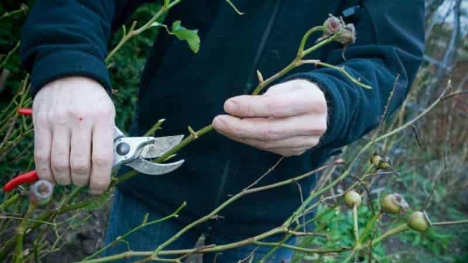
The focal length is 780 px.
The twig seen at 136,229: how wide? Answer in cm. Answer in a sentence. From the image, the width of the twig seen at 136,229 is estimated at 0.4 cm.
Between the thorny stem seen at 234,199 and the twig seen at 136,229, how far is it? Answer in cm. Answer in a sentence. The direct distance between the twig seen at 136,229 and the thorny stem seen at 234,199 works out to 14.7 cm.
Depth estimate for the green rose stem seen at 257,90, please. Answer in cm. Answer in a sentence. In this image, the depth of the green rose stem seen at 257,90 is roughly 79.4 cm.
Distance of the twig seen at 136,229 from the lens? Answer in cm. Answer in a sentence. In camera coordinates, the twig seen at 136,229 has a depth of 91.8 cm.
